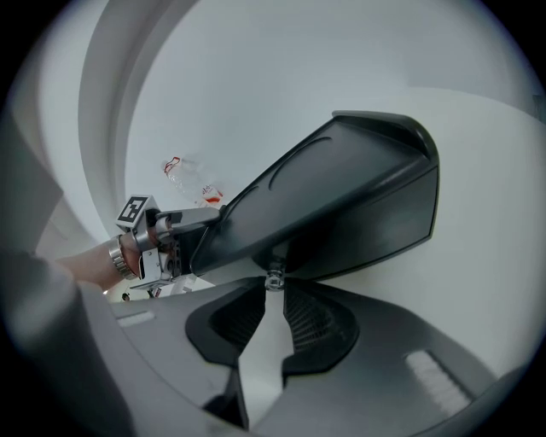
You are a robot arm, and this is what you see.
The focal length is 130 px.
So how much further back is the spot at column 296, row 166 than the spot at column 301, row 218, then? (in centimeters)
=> 4.4 centimetres.
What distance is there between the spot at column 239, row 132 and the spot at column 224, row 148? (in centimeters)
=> 6.6 centimetres.
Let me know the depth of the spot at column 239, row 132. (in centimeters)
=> 31.2 centimetres.
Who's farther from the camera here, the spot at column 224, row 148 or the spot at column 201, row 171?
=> The spot at column 201, row 171.
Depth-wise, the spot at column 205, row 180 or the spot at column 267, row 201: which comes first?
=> The spot at column 267, row 201.
